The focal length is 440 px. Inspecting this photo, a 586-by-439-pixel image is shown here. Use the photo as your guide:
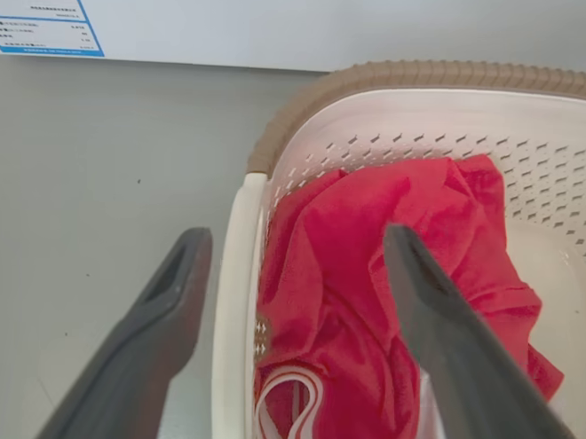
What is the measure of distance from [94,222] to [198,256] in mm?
228

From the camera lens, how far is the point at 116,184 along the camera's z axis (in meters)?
0.30

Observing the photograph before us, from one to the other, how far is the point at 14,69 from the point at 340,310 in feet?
0.95

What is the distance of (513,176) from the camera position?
271 mm

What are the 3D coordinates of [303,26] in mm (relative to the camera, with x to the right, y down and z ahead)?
(6, -120, 256)

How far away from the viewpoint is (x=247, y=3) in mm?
240

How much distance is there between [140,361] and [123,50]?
27.4 cm

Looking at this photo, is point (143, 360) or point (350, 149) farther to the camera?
point (350, 149)

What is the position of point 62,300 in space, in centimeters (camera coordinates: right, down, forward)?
(-14.5, 5.0, 27.9)

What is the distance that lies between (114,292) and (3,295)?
2.64 inches

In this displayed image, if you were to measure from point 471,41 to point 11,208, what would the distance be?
32.0 cm

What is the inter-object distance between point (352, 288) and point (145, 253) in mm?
144

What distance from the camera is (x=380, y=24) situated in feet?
0.82

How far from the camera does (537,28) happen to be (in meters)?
0.25

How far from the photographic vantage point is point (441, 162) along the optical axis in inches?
9.35

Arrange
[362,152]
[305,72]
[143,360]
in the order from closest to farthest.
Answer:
[143,360]
[362,152]
[305,72]

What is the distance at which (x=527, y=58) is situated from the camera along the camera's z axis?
278 mm

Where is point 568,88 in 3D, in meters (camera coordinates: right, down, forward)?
(0.135, -0.064, 0.201)

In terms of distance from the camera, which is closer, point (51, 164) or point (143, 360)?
point (143, 360)

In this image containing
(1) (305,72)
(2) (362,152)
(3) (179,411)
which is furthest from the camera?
(1) (305,72)

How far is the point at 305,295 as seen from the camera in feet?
0.70

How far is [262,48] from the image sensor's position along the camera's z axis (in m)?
0.28

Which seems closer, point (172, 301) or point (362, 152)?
point (172, 301)
